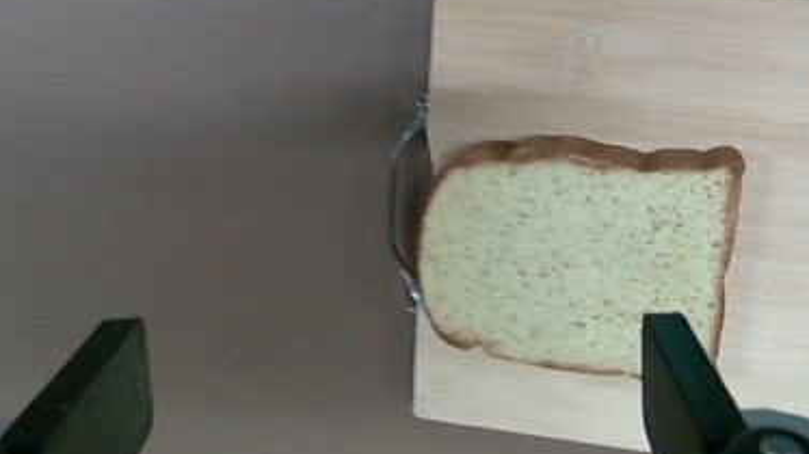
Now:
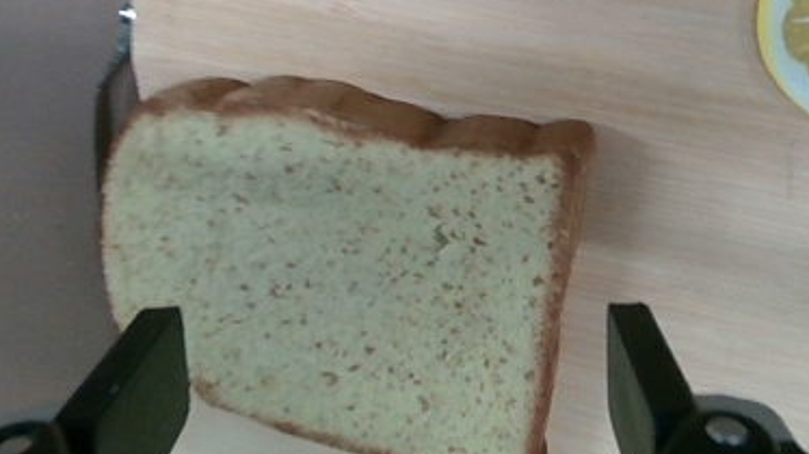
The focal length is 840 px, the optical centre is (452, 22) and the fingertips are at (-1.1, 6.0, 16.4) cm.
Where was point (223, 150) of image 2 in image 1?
[513, 185]
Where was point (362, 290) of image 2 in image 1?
[603, 264]
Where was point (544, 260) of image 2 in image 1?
[720, 231]
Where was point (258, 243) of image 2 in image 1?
[534, 242]
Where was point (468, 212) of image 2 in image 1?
[672, 208]
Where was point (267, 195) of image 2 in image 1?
[541, 211]
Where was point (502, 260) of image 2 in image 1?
[693, 234]
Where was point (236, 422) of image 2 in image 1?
[507, 369]
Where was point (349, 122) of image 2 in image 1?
[598, 160]
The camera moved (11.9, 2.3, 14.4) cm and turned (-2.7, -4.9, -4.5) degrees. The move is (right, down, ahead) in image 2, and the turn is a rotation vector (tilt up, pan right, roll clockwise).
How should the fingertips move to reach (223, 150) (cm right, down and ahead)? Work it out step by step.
Same point in image 1: (513, 185)
Lens distortion: small
With the camera's turn undone = (513, 185) rotated by (2.7, 4.9, 4.5) degrees = (573, 153)
Parallax in x = 573 - 223 = 350 px
Pixels from centre = 573 - 452 = 121 px
Depth = (focal length * move right - pixels from centre * move ahead) / parallax = (840 * 11.9 - 121 * 14.4) / 350 = (9996 - 1742.4) / 350 = 8253.6 / 350 = 23.6 cm
Right of the camera = (x - centre x) * depth / focal length = (223 - 452) * 23.6 / 840 = -6.4 cm
Down from the camera = (y - centre y) * depth / focal length = (150 - 22) * 23.6 / 840 = 3.6 cm
Offset = (right, down, depth) - fingertips = (-6.4, 3.6, 23.6) - (-1.1, 6.0, 16.4) = (-5.3, -2.4, 7.2) cm
Between the fingers? no
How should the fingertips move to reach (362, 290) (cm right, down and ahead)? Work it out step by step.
Same point in image 1: (603, 264)
Lens distortion: small
With the camera's turn undone = (603, 264) rotated by (2.7, 4.9, 4.5) degrees = (658, 240)
Parallax in x = 658 - 362 = 296 px
Pixels from centre = 658 - 452 = 206 px
Depth = (focal length * move right - pixels from centre * move ahead) / parallax = (840 * 11.9 - 206 * 14.4) / 296 = (9996 - 2966.4) / 296 = 7029.6 / 296 = 23.7 cm
Right of the camera = (x - centre x) * depth / focal length = (362 - 452) * 23.7 / 840 = -2.5 cm
Down from the camera = (y - centre y) * depth / focal length = (290 - 22) * 23.7 / 840 = 7.6 cm
Offset = (right, down, depth) - fingertips = (-2.5, 7.6, 23.7) - (-1.1, 6.0, 16.4) = (-1.4, 1.6, 7.3) cm
Between the fingers? no
